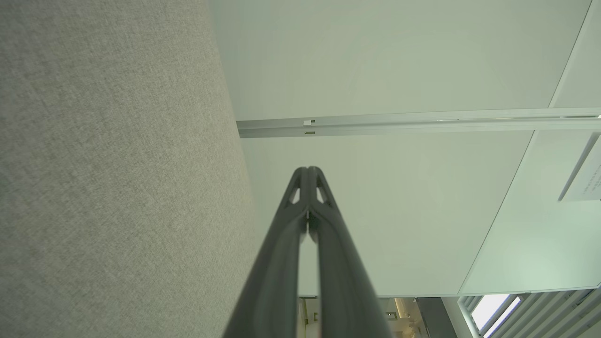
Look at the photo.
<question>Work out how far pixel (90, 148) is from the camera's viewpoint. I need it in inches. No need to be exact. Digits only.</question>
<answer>5</answer>
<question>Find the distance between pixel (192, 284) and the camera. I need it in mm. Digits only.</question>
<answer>236</answer>
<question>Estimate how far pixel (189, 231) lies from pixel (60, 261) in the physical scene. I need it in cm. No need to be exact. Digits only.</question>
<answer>12</answer>
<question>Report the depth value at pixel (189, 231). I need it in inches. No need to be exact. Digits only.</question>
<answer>9</answer>
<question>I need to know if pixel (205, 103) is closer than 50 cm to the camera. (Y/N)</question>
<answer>Y</answer>
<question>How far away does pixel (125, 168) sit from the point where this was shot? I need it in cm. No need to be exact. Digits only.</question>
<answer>16</answer>
